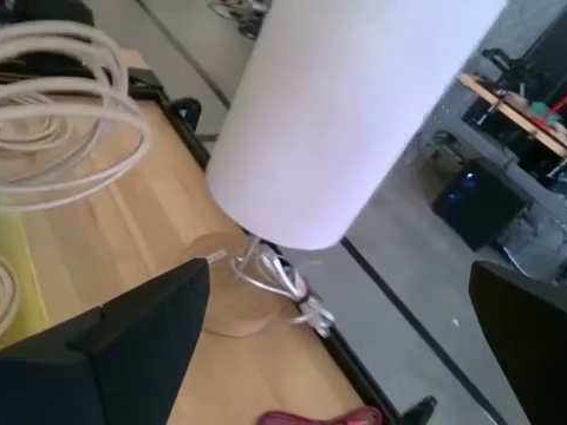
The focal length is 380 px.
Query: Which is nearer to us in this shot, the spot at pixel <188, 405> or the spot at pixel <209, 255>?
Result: spot at pixel <188, 405>
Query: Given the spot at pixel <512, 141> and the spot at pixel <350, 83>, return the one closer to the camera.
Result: spot at pixel <350, 83>
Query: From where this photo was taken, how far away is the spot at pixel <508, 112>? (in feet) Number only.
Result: 8.4
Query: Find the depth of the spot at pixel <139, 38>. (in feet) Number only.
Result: 9.5
